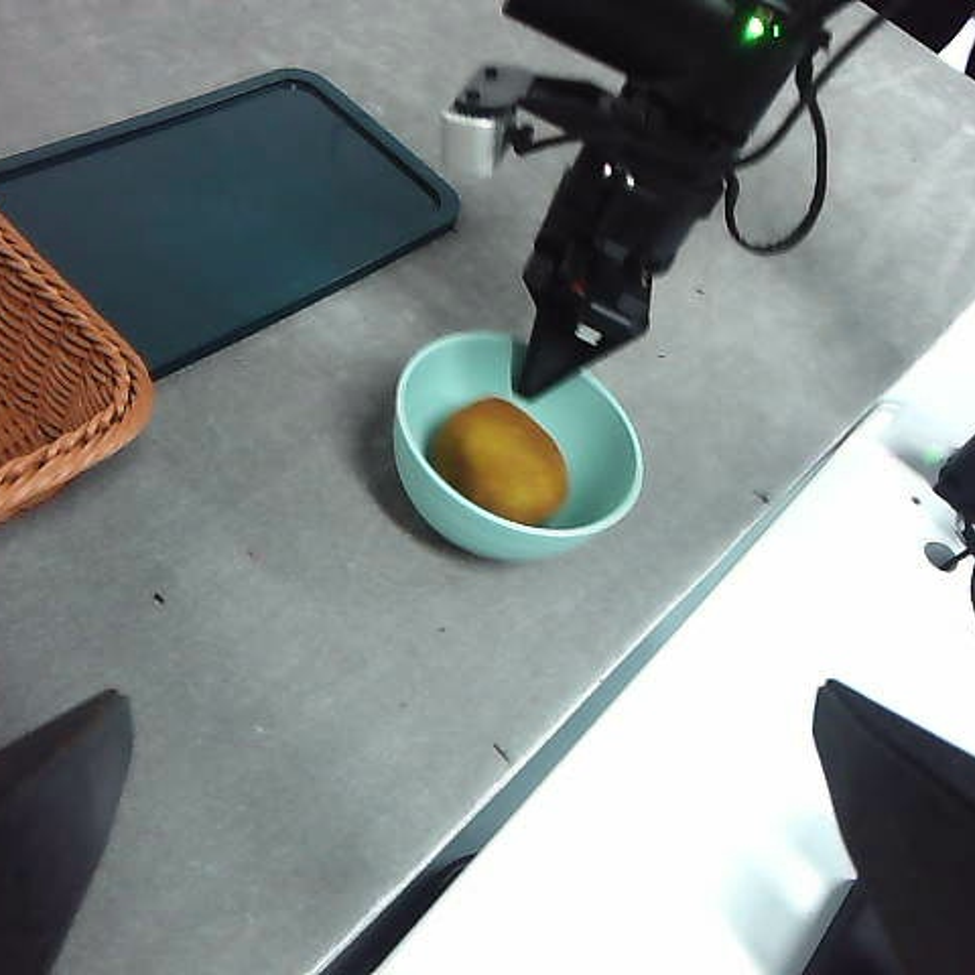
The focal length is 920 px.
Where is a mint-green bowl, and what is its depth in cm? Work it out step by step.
Pixel: (464, 366)
Opposite edges: (396, 399), (627, 509)
Span in the image = √((627 − 396)² + (509 − 399)²) = 256 px
Physical span ≈ 11.5 cm
Depth = focal length × physical span / span in the image = 920 × 11.5 / 256 = 41.3 cm
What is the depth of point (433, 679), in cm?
40.1
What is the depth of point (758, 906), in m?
0.386
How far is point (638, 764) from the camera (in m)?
0.408
